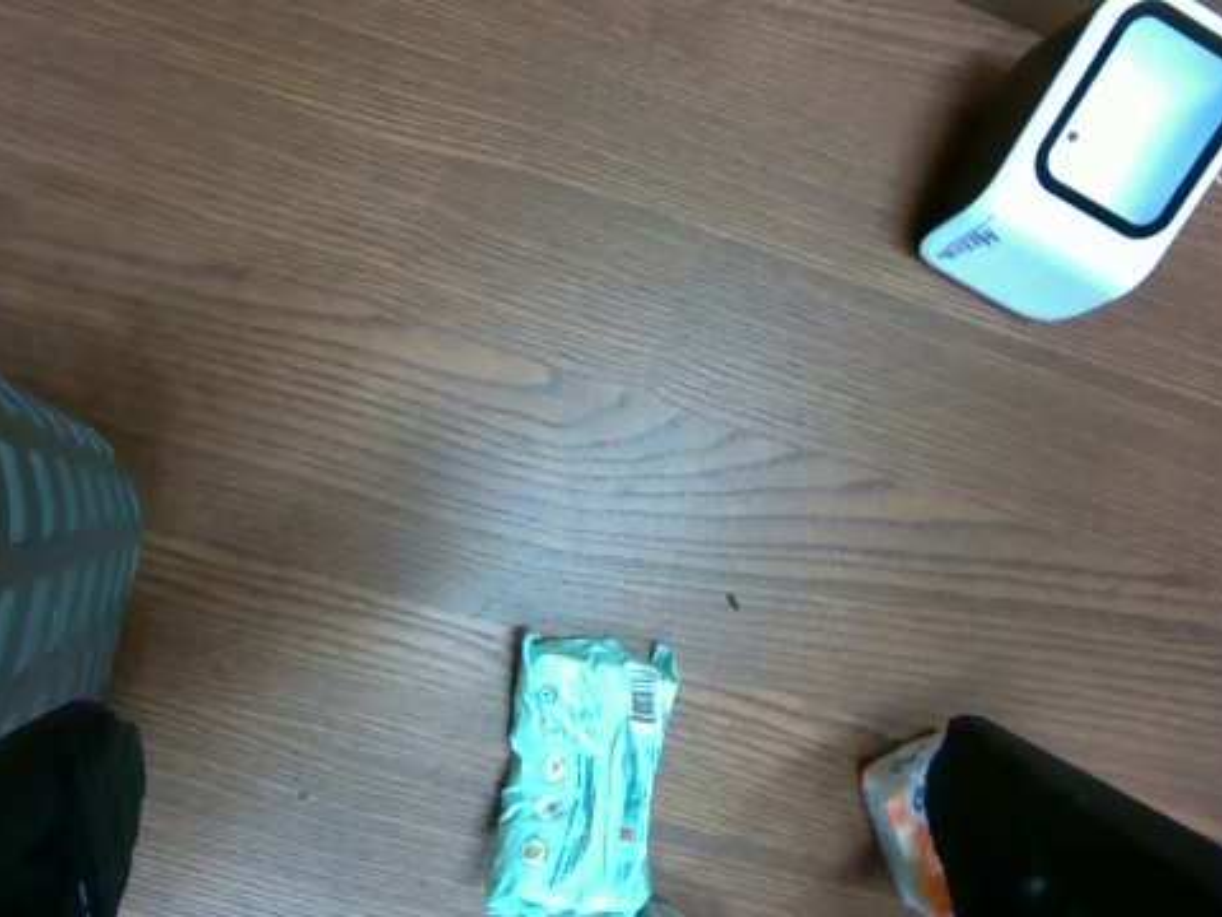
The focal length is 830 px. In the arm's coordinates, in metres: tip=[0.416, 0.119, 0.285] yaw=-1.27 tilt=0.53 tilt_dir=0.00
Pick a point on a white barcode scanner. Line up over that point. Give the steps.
White barcode scanner: pixel (1129, 100)
Going straight down, the gripper lands at: (417, 563)
Gap right in the picture ~ 0.301 m
Gap up in the picture ~ 0.205 m
Picture right, in the arm's axes = (cos(yaw), sin(yaw)) = (cos(-1.27), sin(-1.27)) = (0.296, -0.955)
Picture up, in the arm's axes = (-sin(yaw), cos(yaw)) = (0.955, 0.296)
Move = gap right * picture right + gap up * picture up = 0.301 * (0.296, -0.955) + 0.205 * (0.955, 0.296) = (0.285, -0.227) m
Target = tip + move = (0.416, 0.119) + (0.285, -0.227) = (0.701, -0.108) m
Length of the move = sqrt(0.285**2 + (-0.227)**2) = 0.364 m
Already lined up (within 0.02 m)? 0.364 >= 0.02, so no
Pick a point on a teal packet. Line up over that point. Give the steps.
Teal packet: pixel (591, 691)
Going straight down, the gripper lands at: (417, 563)
Gap right in the picture ~ 0.077 m
Gap up in the picture ~ -0.056 m
Picture right, in the arm's axes = (cos(yaw), sin(yaw)) = (cos(-1.27), sin(-1.27)) = (0.296, -0.955)
Picture up, in the arm's axes = (-sin(yaw), cos(yaw)) = (0.955, 0.296)
Move = gap right * picture right + gap up * picture up = 0.077 * (0.296, -0.955) + (-0.056) * (0.955, 0.296) = (-0.031, -0.090) m
Target = tip + move = (0.416, 0.119) + (-0.031, -0.090) = (0.385, 0.029) m
Length of the move = sqrt((-0.031)**2 + (-0.090)**2) = 0.095 m
Already lined up (within 0.02 m)? 0.095 >= 0.02, so no
